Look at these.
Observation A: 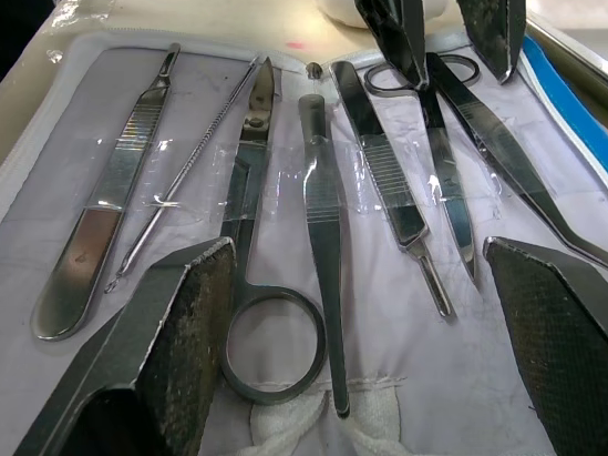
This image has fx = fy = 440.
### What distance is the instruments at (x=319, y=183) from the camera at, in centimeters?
Approx. 12.4 centimeters

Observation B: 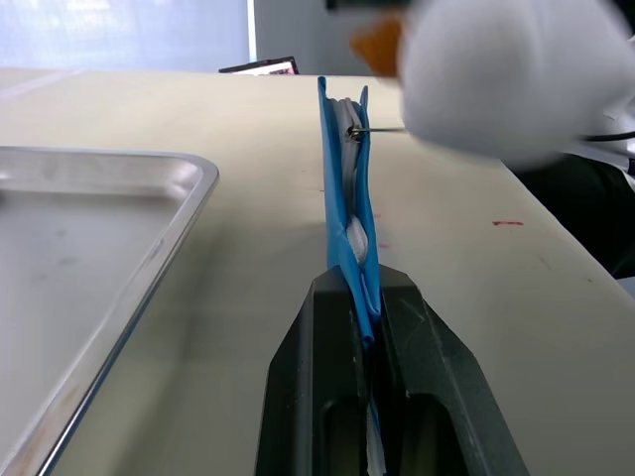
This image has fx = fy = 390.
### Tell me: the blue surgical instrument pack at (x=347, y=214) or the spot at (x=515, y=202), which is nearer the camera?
The blue surgical instrument pack at (x=347, y=214)

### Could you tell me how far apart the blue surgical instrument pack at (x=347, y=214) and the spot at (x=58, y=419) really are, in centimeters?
Approx. 10.6 centimeters

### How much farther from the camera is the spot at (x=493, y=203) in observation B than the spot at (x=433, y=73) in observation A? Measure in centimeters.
12.4 centimeters

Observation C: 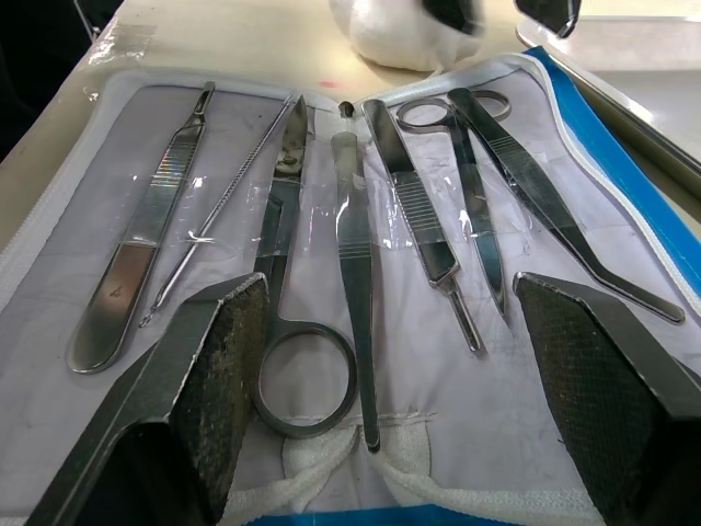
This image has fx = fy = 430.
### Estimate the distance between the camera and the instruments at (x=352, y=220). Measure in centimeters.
Approx. 12.1 centimeters

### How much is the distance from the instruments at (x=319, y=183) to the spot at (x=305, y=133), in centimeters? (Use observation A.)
Approx. 2.4 centimeters

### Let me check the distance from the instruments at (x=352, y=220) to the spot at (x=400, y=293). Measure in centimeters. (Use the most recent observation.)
Approx. 2.7 centimeters

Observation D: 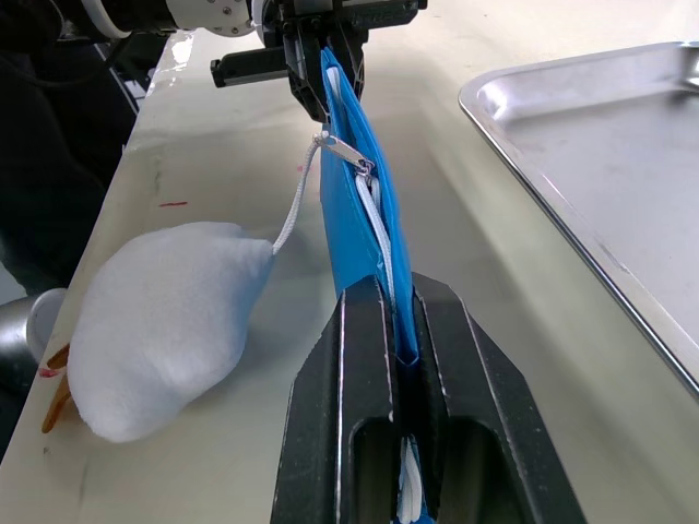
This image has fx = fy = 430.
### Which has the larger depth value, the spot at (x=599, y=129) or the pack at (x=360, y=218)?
The spot at (x=599, y=129)

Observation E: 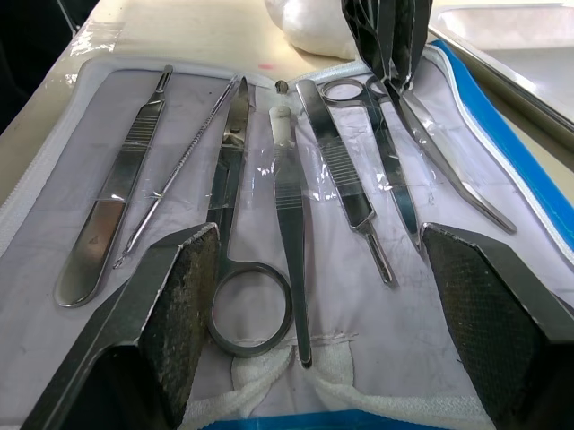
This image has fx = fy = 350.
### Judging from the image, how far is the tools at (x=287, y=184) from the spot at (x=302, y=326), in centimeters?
Approx. 4.9 centimeters

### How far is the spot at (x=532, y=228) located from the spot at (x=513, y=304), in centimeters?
Approx. 6.0 centimeters

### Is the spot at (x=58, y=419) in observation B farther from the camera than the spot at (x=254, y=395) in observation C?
Yes

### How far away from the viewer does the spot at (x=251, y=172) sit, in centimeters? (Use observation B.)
Approx. 31.6 centimeters

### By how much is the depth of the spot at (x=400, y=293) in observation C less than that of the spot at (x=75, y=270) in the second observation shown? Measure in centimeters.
10.6 centimeters

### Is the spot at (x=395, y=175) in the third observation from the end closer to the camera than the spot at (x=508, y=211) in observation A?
No

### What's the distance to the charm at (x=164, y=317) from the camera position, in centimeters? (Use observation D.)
Approx. 13.4 centimeters

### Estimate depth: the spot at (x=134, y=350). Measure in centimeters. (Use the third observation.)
Approx. 9.0 centimeters

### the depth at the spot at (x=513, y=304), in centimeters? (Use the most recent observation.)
Approx. 5.8 centimeters

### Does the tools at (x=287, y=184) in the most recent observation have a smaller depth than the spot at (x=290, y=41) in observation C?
Yes

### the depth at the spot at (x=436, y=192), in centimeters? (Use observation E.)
Approx. 11.7 centimeters

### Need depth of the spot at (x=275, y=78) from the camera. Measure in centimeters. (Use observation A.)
Approx. 16.4 centimeters

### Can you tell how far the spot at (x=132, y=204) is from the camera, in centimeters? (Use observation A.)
Approx. 11.5 centimeters

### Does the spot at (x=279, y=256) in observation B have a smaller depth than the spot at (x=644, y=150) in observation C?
No

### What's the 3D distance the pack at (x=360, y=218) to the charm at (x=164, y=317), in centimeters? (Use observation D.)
Approx. 7.4 centimeters

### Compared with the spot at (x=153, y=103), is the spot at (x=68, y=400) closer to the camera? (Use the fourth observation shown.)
Yes

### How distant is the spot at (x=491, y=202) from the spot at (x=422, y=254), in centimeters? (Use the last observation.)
Approx. 3.2 centimeters

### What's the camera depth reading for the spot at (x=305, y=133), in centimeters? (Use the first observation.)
Approx. 14.0 centimeters

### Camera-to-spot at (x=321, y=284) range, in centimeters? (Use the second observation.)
Approx. 7.7 centimeters

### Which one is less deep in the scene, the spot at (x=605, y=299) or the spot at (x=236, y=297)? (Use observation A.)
The spot at (x=605, y=299)

